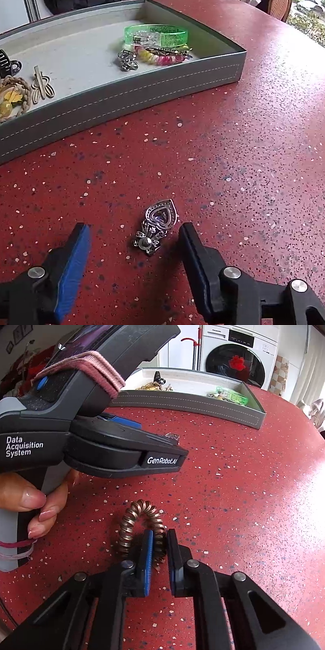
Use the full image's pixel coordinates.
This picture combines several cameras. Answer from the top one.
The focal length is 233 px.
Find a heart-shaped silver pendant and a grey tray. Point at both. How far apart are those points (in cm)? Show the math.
Heart-shaped silver pendant: at (157, 225), depth ≈ 12.6 cm
Grey tray: at (94, 107), depth ≈ 16.2 cm
Offset in the image plane ≈ 8.7 cm
Depth offset = 16.2 − 12.6 = 3.6 cm
Total distance = √(offset in the image plane² + depth offset²) = √(8.7² + 3.6²) = 9.4 cm
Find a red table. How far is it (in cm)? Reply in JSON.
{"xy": [282, 175], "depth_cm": 14.9}
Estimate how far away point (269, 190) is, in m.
0.143
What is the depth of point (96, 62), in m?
0.231
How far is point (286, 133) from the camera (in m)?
0.172
